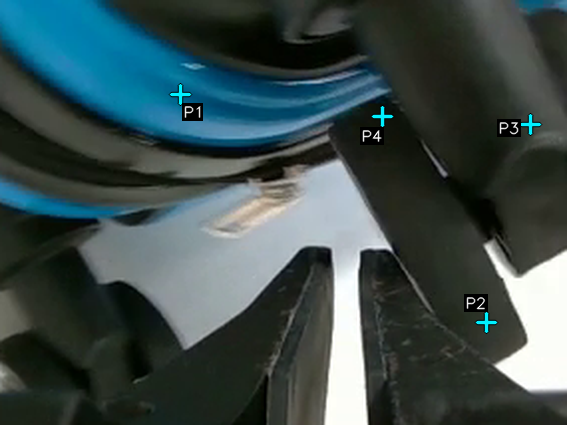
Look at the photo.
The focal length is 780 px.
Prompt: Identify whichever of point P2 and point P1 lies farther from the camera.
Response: point P1

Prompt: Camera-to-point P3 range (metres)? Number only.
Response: 0.113

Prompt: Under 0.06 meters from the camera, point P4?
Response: no

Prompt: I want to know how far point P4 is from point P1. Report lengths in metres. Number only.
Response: 0.041

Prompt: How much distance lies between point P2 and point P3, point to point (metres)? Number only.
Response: 0.035

